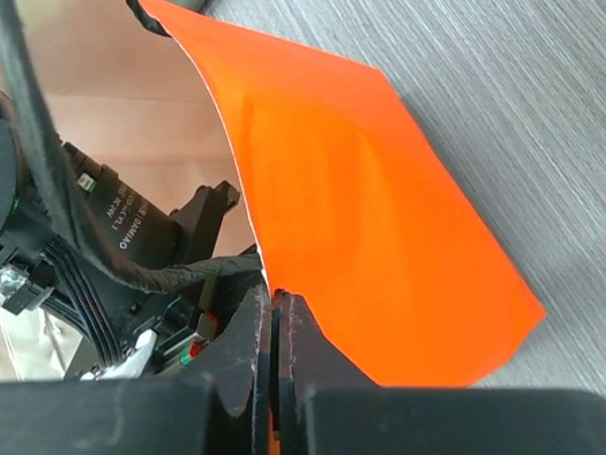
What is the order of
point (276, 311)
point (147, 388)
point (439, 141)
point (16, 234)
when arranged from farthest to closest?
point (439, 141)
point (16, 234)
point (276, 311)
point (147, 388)

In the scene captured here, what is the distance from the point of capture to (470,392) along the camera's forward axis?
3.5 cm

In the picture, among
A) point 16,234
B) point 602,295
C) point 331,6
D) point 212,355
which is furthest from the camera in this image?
point 331,6

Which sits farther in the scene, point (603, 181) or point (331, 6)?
point (331, 6)

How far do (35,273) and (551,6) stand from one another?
0.39 metres

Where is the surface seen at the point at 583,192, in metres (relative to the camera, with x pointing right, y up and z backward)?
(0.194, 0.024, -0.369)

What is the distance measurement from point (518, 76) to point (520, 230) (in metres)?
0.12

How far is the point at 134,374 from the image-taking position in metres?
0.17

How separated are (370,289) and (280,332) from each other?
0.09 meters

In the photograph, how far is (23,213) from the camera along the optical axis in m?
0.17

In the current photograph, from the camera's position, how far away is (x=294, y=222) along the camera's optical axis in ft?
0.57

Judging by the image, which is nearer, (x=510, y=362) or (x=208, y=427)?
(x=208, y=427)

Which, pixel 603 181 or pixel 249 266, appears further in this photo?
pixel 603 181

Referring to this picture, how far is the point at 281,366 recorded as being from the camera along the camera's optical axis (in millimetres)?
91

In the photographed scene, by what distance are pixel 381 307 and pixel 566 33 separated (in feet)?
0.98

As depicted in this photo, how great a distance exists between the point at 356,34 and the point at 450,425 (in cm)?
45.1

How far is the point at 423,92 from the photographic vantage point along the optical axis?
42.1cm

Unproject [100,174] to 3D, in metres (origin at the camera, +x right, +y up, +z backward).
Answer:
(-0.075, 0.019, -0.194)

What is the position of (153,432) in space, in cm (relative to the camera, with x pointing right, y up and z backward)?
(-0.9, -1.3, -3.2)

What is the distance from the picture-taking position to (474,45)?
0.41m

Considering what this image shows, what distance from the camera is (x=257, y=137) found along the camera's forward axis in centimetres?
17.4

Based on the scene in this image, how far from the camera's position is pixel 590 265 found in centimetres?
36.2

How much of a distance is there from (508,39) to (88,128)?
30.7cm
